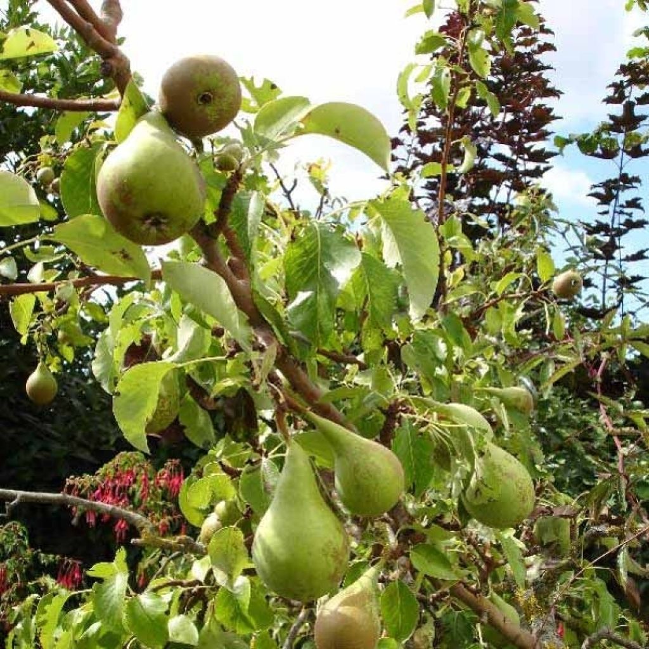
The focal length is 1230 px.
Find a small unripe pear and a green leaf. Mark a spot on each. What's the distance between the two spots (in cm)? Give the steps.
Small unripe pear: at (499, 489), depth: about 93.0 cm
Green leaf: at (410, 250), depth: about 85.5 cm
Offset in the image plane: about 19.0 cm
Depth offset = 93.0 - 85.5 = 7.5 cm
Total distance = sqrt(offset in the image plane^2 + depth offset^2) = sqrt(19.0^2 + 7.5^2) = 20.4 cm
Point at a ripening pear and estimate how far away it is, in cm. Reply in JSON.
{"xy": [299, 536], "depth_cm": 76.1}
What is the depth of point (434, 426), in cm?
92.8
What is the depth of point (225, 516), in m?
1.064
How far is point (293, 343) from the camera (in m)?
0.845
